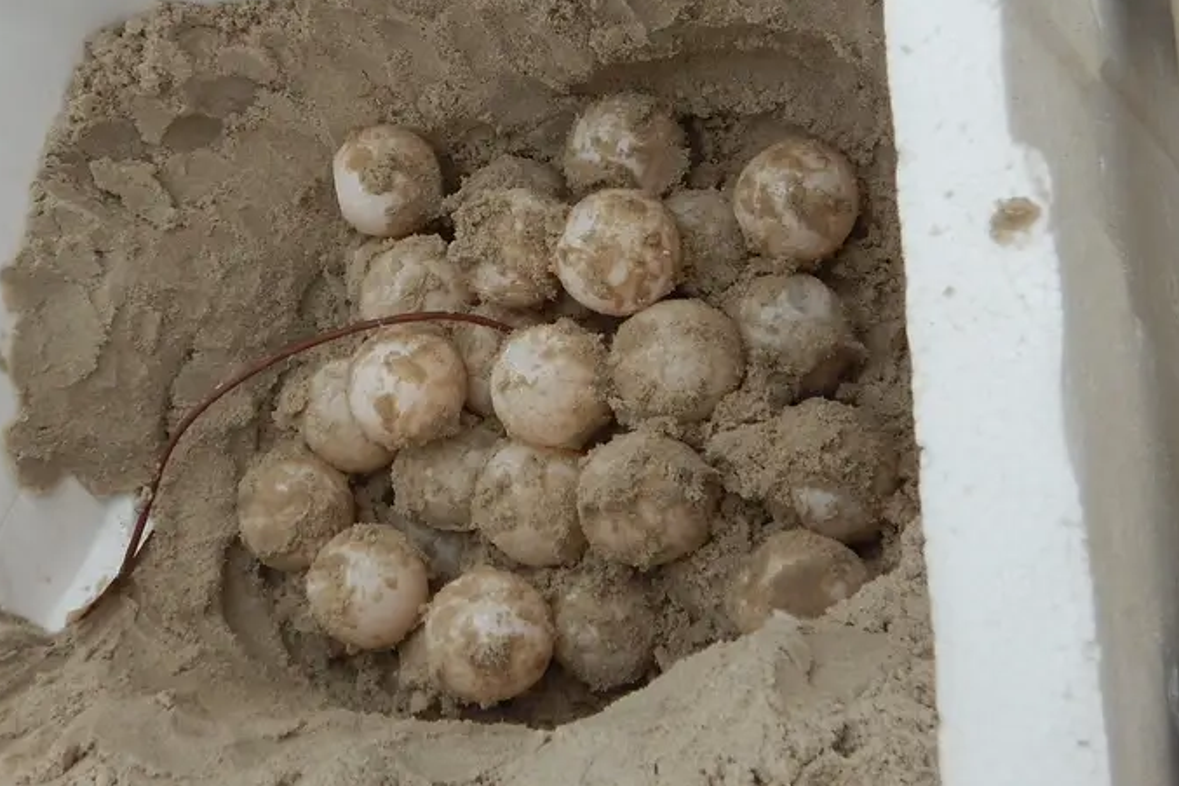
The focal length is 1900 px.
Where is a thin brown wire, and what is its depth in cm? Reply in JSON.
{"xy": [251, 377], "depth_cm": 66.7}
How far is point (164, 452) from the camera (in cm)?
65.1
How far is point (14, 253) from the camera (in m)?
0.627
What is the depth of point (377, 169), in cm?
63.8
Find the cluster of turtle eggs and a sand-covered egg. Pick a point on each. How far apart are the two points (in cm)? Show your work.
Cluster of turtle eggs: at (568, 403), depth: about 60.5 cm
Sand-covered egg: at (488, 636), depth: about 58.4 cm
Offset across the image: about 7.4 cm
Depth offset = 60.5 - 58.4 = 2.1 cm
Straight-line distance = sqrt(offset across the image^2 + depth offset^2) = sqrt(7.4^2 + 2.1^2) = 7.7 cm
